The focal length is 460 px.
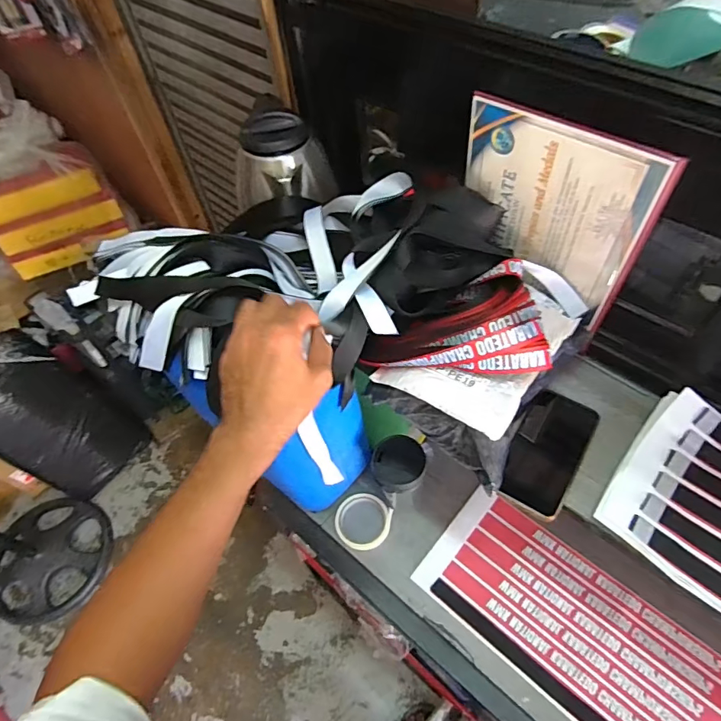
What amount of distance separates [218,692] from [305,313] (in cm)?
141.6

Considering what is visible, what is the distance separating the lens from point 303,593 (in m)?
1.478

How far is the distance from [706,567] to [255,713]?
1339 mm

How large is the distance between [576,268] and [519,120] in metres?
0.184

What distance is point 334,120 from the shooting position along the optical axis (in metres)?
0.725

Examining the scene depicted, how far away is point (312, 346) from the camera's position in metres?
0.453

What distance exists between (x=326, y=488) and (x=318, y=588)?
2.736ft

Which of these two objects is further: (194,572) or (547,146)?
(547,146)

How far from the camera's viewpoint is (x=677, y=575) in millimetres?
459

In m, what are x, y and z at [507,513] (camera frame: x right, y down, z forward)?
(0.260, 0.270, 0.792)

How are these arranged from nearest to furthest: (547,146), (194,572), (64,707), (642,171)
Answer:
(64,707)
(194,572)
(642,171)
(547,146)

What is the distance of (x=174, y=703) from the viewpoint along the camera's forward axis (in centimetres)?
132.9

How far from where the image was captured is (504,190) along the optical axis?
22.24 inches

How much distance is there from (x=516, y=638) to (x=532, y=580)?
91 mm

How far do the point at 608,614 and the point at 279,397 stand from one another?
2.142ft

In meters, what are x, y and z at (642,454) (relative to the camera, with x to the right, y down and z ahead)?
(0.338, 0.113, 0.538)

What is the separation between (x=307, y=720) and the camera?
128.3cm

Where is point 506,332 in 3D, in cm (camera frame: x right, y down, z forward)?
(15.1, -2.8, 47.1)

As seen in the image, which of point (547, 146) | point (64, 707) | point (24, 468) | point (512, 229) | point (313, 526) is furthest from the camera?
point (24, 468)

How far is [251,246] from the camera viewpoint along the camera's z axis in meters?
0.589

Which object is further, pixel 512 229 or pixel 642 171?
pixel 512 229

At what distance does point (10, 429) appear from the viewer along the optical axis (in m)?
1.434

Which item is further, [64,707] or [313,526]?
[313,526]
